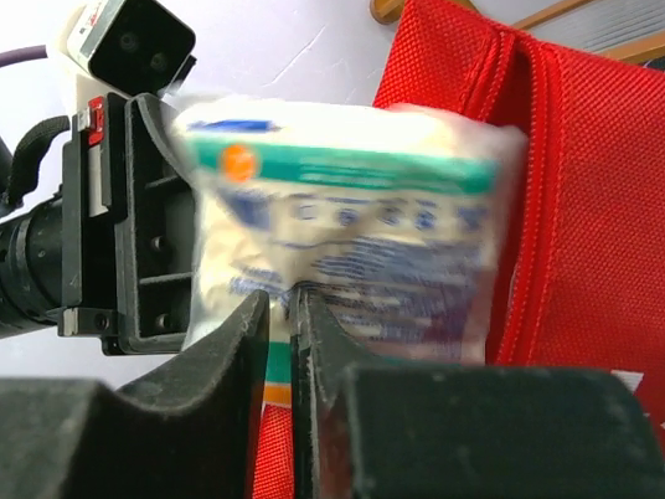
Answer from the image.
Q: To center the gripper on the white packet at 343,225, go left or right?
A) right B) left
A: A) right
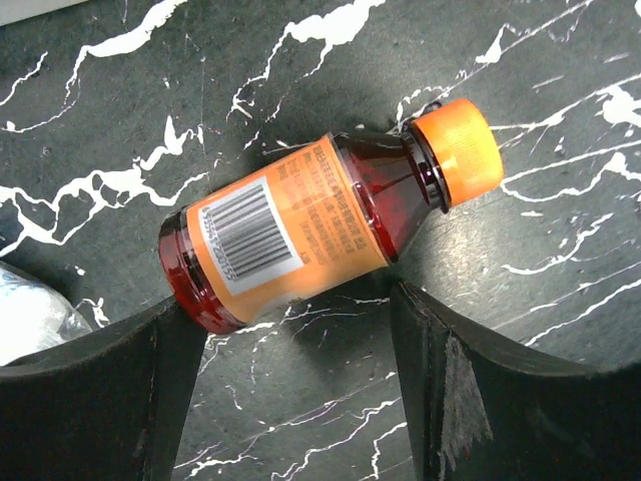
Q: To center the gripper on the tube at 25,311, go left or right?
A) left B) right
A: A) left
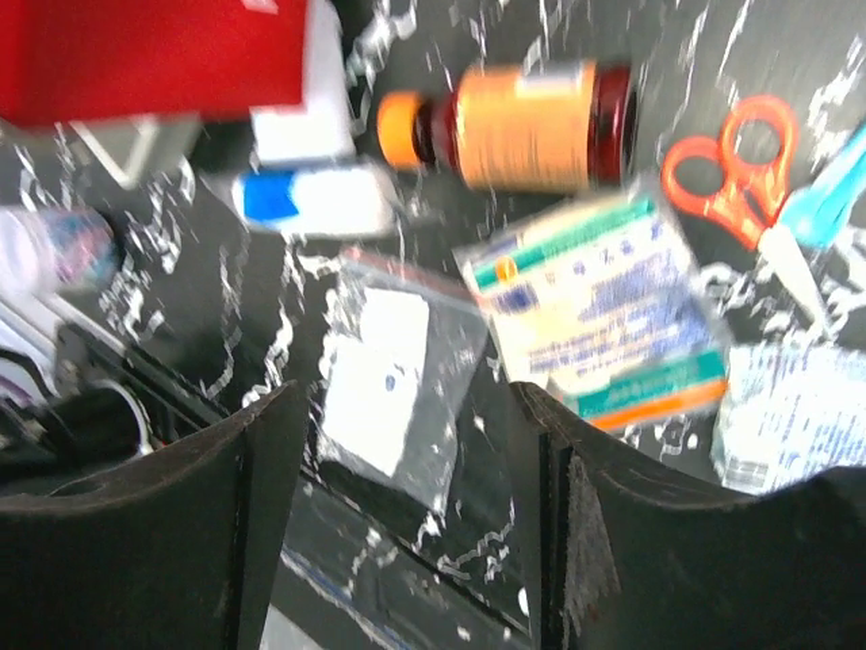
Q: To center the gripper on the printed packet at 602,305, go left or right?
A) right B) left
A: A) right
